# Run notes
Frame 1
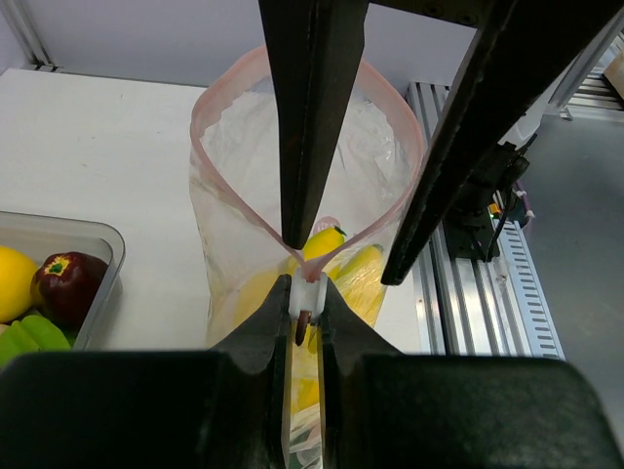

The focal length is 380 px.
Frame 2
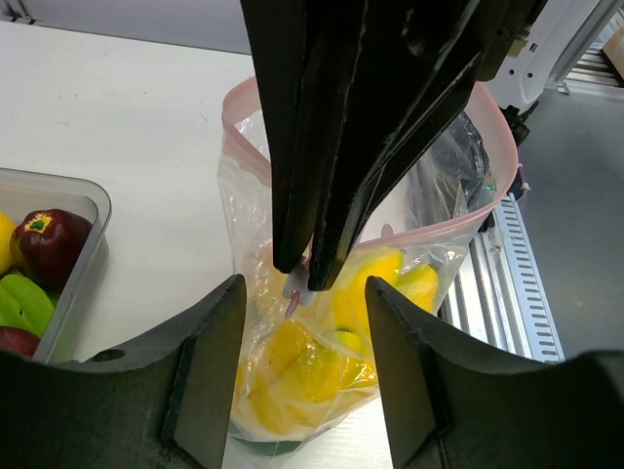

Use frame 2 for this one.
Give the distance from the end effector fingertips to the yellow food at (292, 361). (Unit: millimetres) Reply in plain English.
The yellow food at (292, 361) sits 64mm from the gripper's fingertips.
